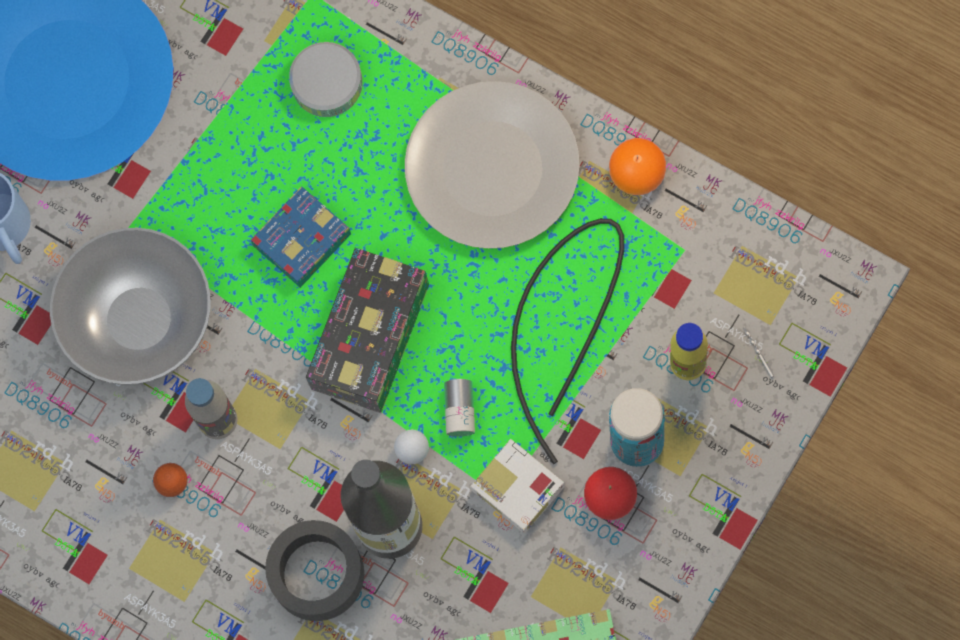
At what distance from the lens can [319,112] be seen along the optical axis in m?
3.530

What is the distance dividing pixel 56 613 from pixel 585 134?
0.833 meters

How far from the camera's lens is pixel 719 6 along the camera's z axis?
170.73 inches

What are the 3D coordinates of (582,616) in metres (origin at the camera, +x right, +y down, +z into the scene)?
(0.116, 0.335, 3.367)

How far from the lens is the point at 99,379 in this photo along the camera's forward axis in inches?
137.17

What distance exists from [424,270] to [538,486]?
28.1cm

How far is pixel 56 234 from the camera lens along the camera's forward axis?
3.532 metres

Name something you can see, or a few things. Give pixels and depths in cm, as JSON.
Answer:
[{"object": "box", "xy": [367, 330], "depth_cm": 341.5}]

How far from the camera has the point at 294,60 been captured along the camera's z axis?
3.536m

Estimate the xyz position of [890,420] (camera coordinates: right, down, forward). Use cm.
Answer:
(57.4, 14.1, 416.9)

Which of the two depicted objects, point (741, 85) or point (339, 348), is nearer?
point (339, 348)

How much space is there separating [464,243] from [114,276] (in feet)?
1.358

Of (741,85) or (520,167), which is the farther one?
(741,85)

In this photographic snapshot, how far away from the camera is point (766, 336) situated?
345.3cm

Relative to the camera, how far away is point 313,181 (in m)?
3.530

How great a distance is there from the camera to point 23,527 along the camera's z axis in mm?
3445

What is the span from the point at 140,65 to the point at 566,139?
0.521 m
